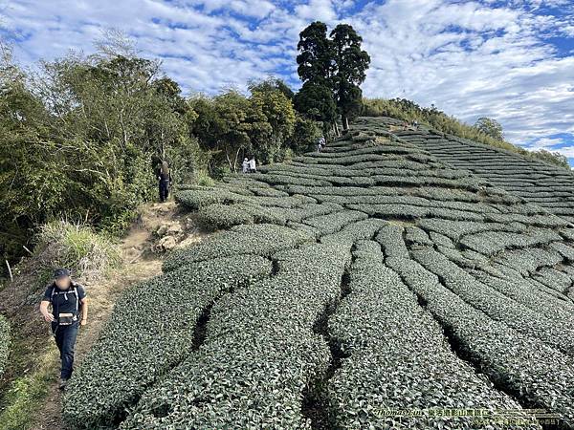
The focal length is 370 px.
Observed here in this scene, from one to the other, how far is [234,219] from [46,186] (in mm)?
6785

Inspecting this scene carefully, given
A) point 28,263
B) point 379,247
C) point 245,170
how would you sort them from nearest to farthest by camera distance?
point 28,263 < point 379,247 < point 245,170

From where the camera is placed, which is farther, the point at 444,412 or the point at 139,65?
the point at 139,65

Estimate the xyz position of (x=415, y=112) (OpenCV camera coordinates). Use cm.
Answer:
(2163, -1729, 6269)

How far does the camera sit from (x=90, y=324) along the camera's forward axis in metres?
8.82

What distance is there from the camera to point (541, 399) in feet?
18.8

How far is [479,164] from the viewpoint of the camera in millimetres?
38406

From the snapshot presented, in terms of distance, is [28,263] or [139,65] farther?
[139,65]

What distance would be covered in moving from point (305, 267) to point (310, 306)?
2170 millimetres

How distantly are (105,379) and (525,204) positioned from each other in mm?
28701

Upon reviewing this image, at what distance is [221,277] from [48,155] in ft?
31.2

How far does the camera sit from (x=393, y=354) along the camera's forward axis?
21.2 ft

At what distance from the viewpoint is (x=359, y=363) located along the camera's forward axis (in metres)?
6.21

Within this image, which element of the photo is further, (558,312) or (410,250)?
(410,250)

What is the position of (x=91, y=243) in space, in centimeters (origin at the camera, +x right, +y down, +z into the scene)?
(-575, 83, 1095)

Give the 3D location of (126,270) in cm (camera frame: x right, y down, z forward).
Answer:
(-487, 170, 1134)

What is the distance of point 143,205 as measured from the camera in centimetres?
1505

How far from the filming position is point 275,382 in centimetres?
550

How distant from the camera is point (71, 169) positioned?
14.3m

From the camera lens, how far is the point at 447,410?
5039mm

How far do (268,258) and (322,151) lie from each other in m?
29.7

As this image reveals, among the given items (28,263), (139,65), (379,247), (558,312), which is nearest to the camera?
(558,312)

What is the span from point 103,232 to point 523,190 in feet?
108
